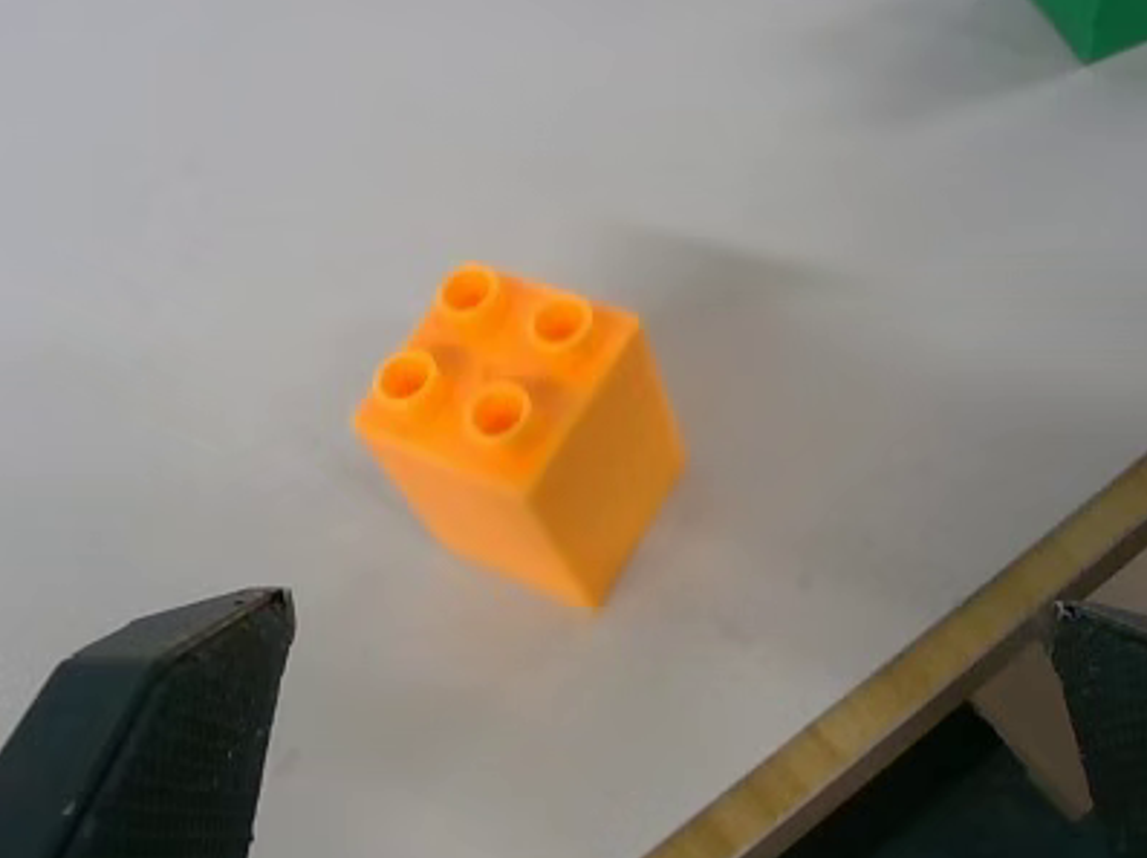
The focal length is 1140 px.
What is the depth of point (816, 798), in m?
0.167
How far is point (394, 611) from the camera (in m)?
0.190
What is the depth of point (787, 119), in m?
0.221
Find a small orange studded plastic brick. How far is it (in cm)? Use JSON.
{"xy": [518, 417], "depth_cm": 16.3}
